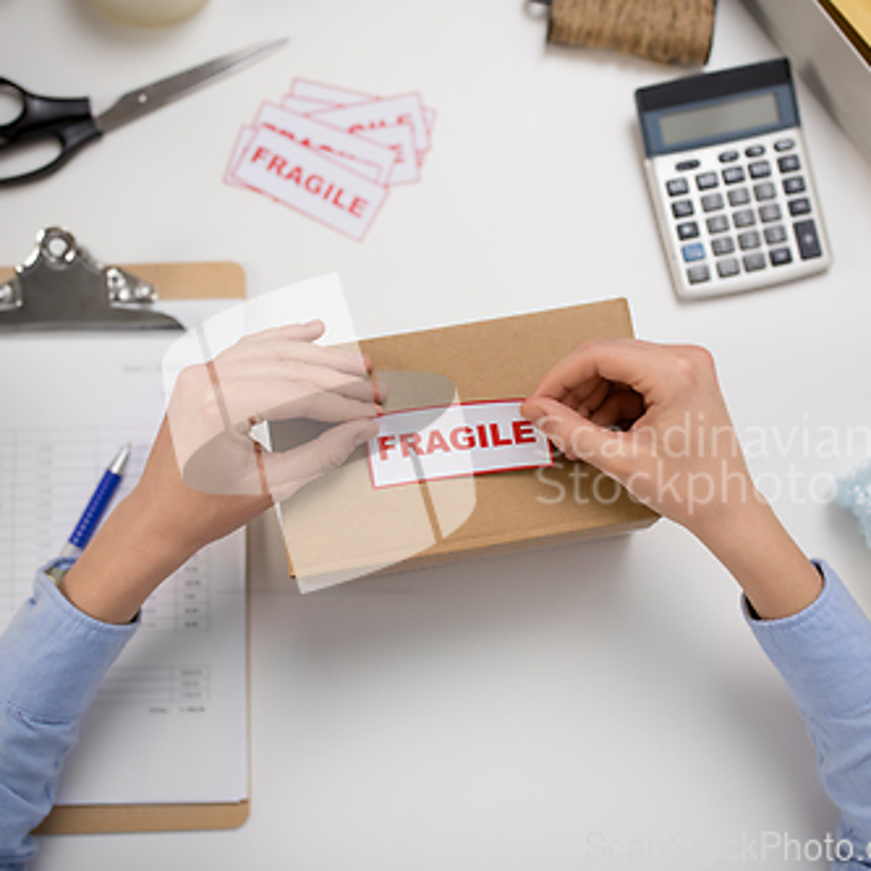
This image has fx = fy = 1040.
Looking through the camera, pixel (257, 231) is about 62.3 centimetres away.
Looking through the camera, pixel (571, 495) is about 49.7 centimetres away.
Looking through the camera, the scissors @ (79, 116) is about 62.4 centimetres away.
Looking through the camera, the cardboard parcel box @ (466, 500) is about 49.2 centimetres away.
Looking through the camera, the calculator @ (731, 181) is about 62.1 centimetres away.
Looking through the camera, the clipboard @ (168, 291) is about 61.3 centimetres away.
